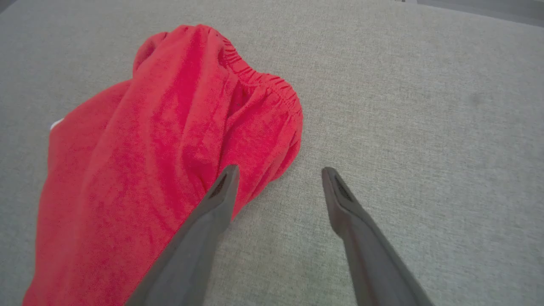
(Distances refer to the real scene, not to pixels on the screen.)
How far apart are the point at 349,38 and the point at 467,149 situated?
5.59 inches

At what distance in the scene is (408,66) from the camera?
188 mm

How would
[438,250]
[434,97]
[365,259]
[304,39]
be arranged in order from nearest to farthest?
[365,259], [438,250], [434,97], [304,39]

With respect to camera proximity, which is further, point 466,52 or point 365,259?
point 466,52

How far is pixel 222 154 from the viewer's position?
0.14 metres

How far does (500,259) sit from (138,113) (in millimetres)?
252

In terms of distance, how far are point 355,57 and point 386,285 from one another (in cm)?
19.4

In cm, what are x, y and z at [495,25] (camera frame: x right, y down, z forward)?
(24.4, -13.8, 21.1)

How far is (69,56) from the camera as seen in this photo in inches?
8.87

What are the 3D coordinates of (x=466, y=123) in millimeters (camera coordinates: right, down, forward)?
(159, -23, 164)

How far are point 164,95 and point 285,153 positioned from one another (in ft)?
0.28

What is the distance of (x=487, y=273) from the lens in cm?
12.6

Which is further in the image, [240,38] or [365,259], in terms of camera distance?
[240,38]

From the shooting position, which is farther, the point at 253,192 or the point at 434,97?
the point at 434,97

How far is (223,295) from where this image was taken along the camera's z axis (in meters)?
0.14

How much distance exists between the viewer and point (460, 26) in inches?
8.22

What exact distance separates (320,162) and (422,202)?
0.247 feet

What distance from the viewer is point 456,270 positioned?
0.13 metres

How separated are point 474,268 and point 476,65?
6.99 inches

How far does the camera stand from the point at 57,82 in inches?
8.28

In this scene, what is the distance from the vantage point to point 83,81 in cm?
20.7

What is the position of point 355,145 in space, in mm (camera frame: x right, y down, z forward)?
(66, -5, 162)

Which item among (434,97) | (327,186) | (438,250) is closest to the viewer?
(327,186)
